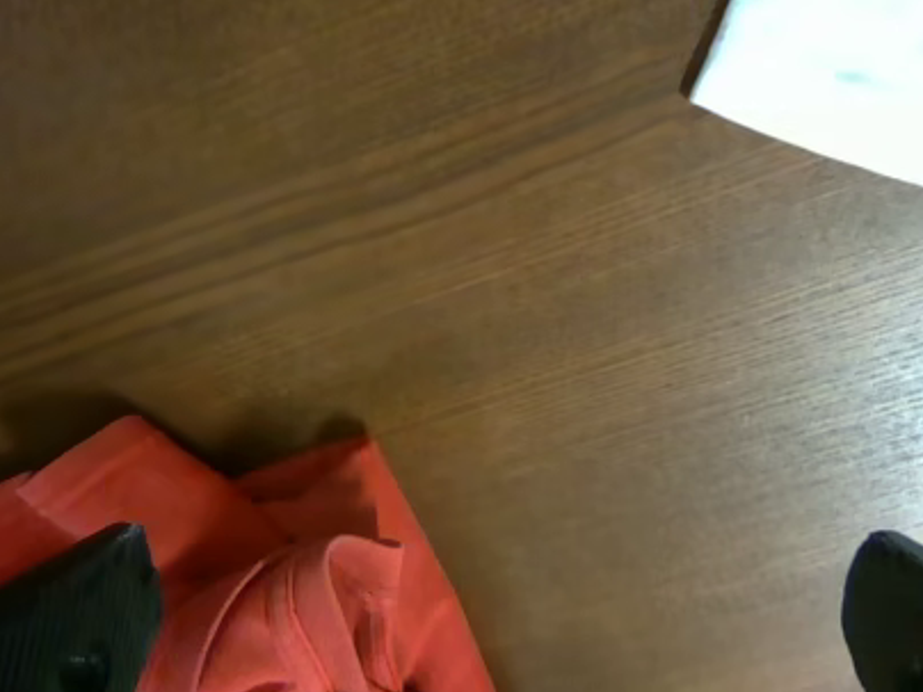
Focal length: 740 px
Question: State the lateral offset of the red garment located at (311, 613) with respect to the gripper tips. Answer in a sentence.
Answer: My estimate is 6.1 cm to the left.

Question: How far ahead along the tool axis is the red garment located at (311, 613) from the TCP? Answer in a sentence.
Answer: That'd be 10.0 cm.

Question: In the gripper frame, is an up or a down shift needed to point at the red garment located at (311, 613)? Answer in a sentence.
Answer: It's down in the gripper's frame.

